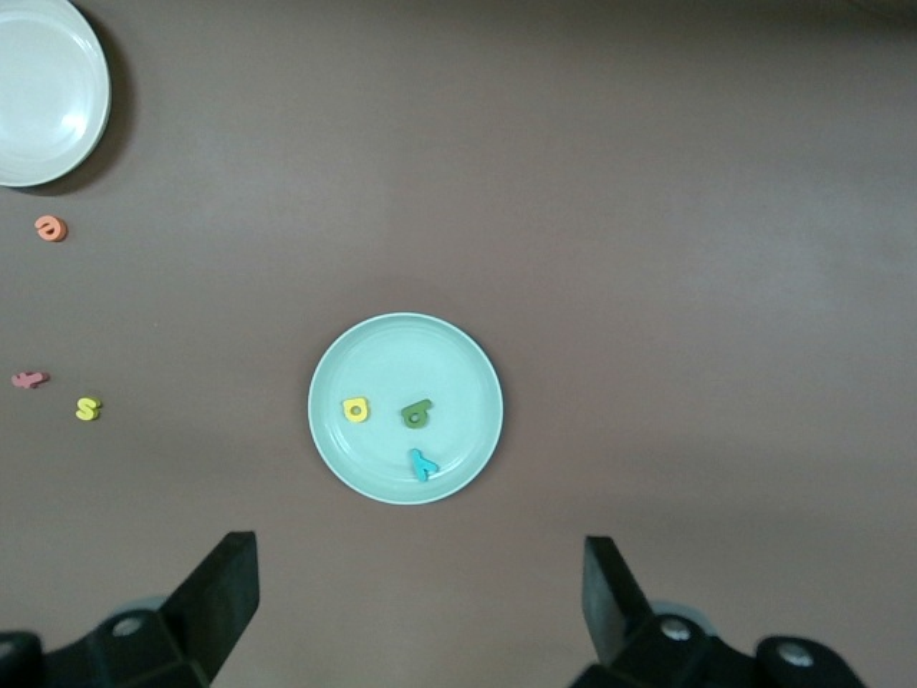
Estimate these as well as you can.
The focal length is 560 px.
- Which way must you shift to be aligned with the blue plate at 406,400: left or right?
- In this image, the blue plate at 406,400 sits on the gripper's left.
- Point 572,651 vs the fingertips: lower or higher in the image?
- Point 572,651 is lower in the image.
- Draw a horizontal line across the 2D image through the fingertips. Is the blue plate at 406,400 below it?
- No.
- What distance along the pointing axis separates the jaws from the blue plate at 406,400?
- The along-axis distance from the fingertips to the blue plate at 406,400 works out to 16.4 in.
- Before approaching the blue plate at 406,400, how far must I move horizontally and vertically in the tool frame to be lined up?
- Aligning the claw with the blue plate at 406,400 in the gripper's own frame takes 1.7 in left and 1.8 in down.
